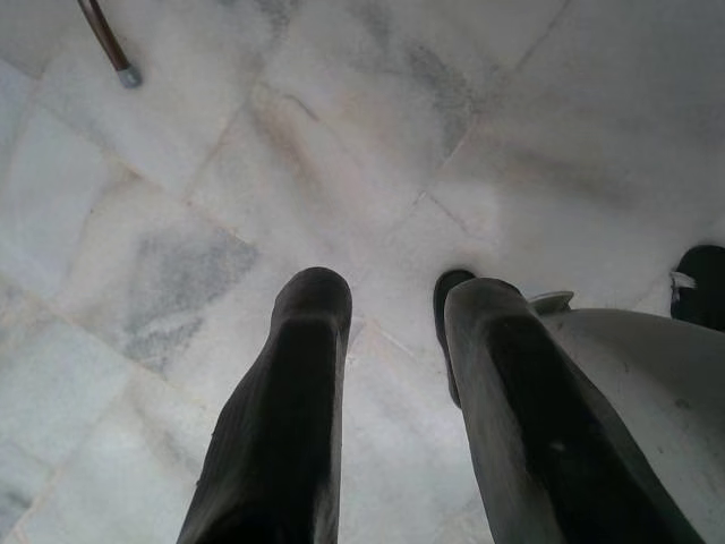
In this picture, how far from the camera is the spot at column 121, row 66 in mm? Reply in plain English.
The spot at column 121, row 66 sits about 610 millimeters away.
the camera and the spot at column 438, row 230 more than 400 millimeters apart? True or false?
True
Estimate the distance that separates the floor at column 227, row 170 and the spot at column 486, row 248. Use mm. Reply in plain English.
I'd say 362 millimeters.
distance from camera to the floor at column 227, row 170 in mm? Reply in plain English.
643 millimeters from the camera.
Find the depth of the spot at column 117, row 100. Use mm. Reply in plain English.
Roughly 650 millimeters.
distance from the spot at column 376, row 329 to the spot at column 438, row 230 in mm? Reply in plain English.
Somewhere around 156 millimeters.
